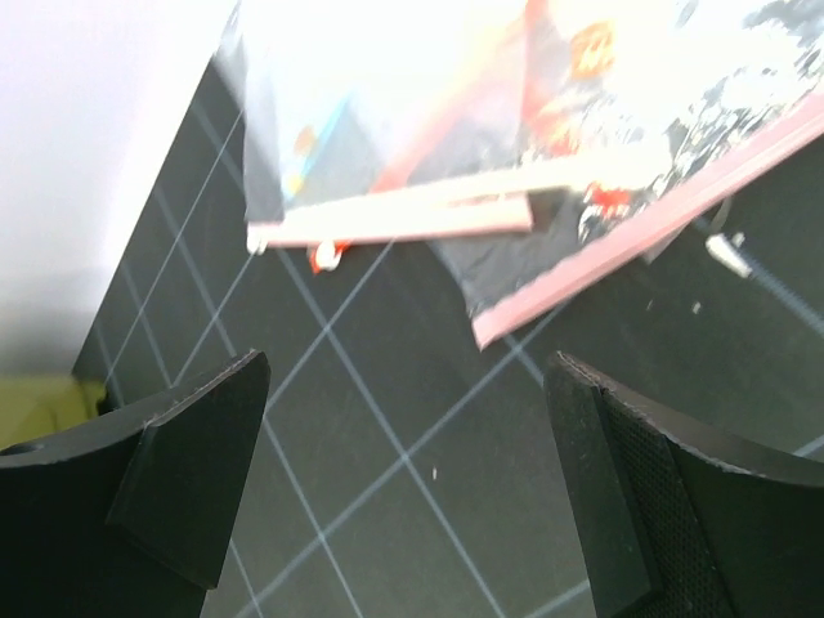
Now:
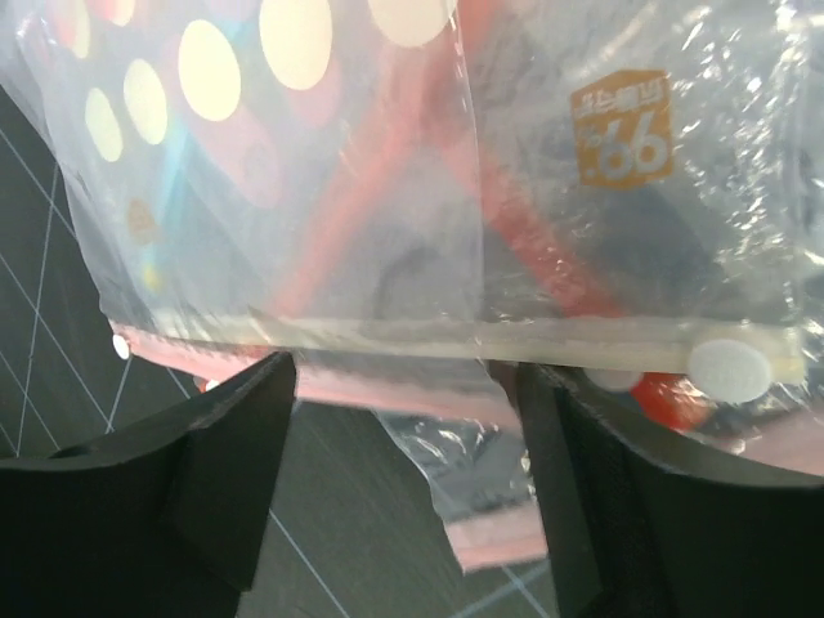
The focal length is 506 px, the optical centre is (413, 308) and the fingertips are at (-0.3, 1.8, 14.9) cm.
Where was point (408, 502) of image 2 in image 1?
[448, 310]
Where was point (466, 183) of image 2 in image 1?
[513, 90]
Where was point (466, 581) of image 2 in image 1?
[482, 359]
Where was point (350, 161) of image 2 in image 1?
[450, 88]
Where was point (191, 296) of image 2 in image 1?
[321, 190]
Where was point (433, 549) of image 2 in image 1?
[461, 341]
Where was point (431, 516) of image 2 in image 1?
[463, 317]
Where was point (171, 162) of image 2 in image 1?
[337, 97]
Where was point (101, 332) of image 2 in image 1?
[235, 241]
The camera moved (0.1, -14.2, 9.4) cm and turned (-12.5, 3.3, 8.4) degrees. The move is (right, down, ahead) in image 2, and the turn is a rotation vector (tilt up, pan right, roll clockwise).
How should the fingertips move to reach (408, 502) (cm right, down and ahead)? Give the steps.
In image 1: (448, 310)
Lens distortion: small
Without the rotation = (448, 310) rotated by (12.5, -3.3, -8.4) degrees = (411, 195)
Parallax in y = 195 - 502 = -307 px
Pixels from centre = 195 - 308 = -113 px
Depth = (focal length × move down - pixels from centre × move ahead) / parallax = (506 × (-14.2) - (-113) × 9.4) / (-307) = (-7185.2 - (-1062.2)) / (-307) = -6123 / (-307) = 19.9 cm
Right of the camera = (x - centre x) × depth / focal length = (408 - 413) × 19.9 / 506 = -0.2 cm
Down from the camera = (y - centre y) × depth / focal length = (502 - 308) × 19.9 / 506 = 7.6 cm
Offset = (right, down, depth) - fingertips = (-0.2, 7.6, 19.9) - (-0.3, 1.8, 14.9) = (0.1, 5.8, 5.0) cm
Between the fingers? no
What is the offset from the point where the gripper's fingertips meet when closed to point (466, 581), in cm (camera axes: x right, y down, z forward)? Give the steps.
In image 1: (482, 359)
Lens distortion: small
Without the rotation = (482, 359) rotated by (12.5, -3.3, -8.4) degrees = (451, 240)
Parallax in y = 240 - 581 = -341 px
Pixels from centre = 240 - 308 = -68 px
Depth = (focal length × move down - pixels from centre × move ahead) / parallax = (506 × (-14.2) - (-68) × 9.4) / (-341) = (-7185.2 - (-639.2)) / (-341) = -6546 / (-341) = 19.2 cm
Right of the camera = (x - centre x) × depth / focal length = (466 - 413) × 19.2 / 506 = 2.0 cm
Down from the camera = (y - centre y) × depth / focal length = (581 - 308) × 19.2 / 506 = 10.4 cm
Offset = (right, down, depth) - fingertips = (2.0, 10.4, 19.2) - (-0.3, 1.8, 14.9) = (2.3, 8.6, 4.3) cm
Between the fingers? no
